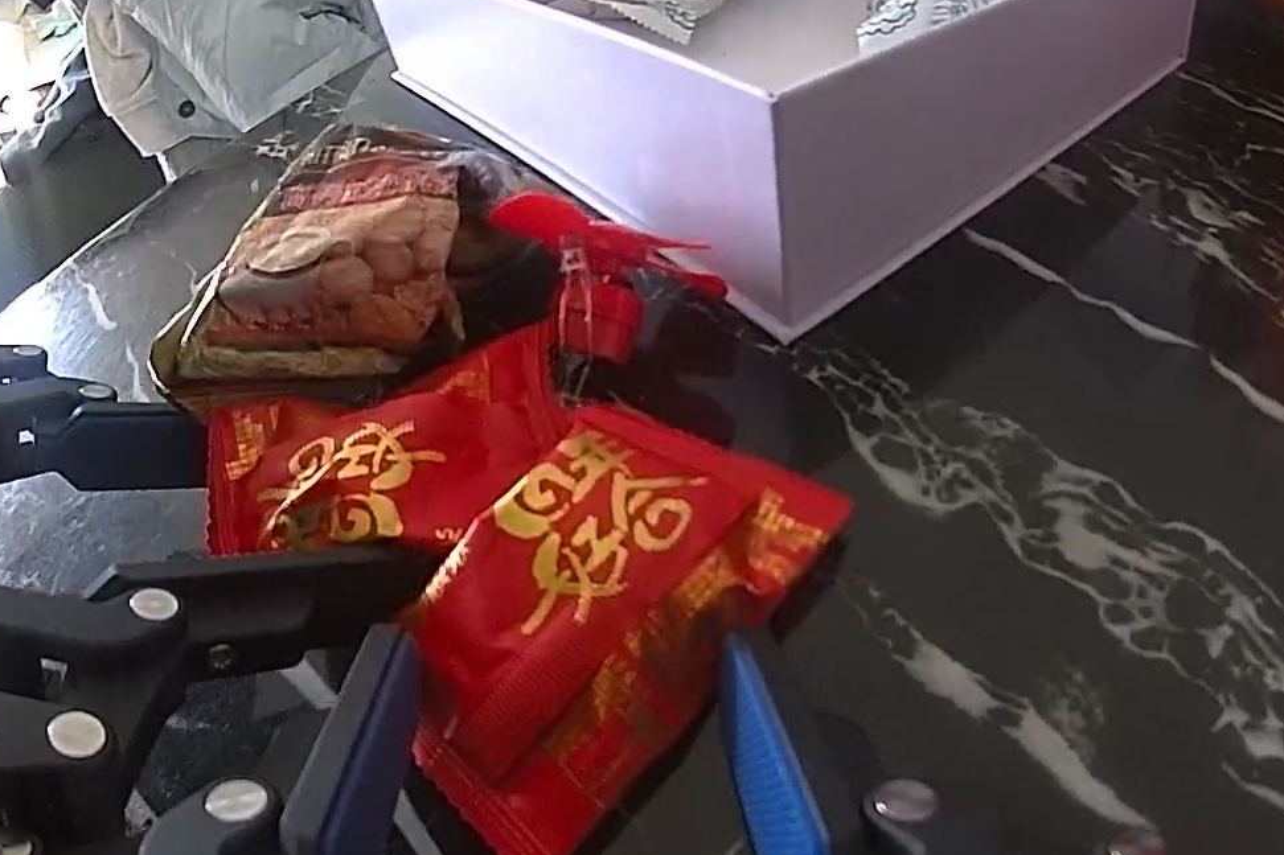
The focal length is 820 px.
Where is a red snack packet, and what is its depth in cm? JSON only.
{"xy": [577, 613], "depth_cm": 11.6}
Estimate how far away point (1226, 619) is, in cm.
10.8
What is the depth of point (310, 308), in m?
0.16
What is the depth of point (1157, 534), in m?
0.12
